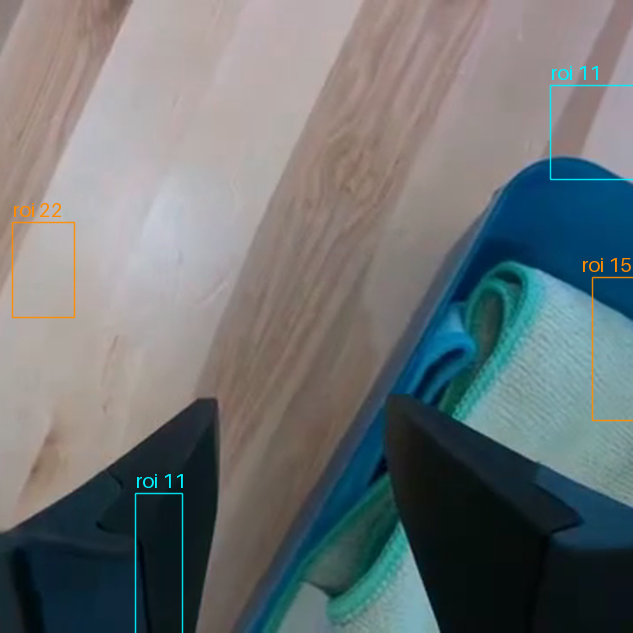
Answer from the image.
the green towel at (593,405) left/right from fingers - 9.5cm right
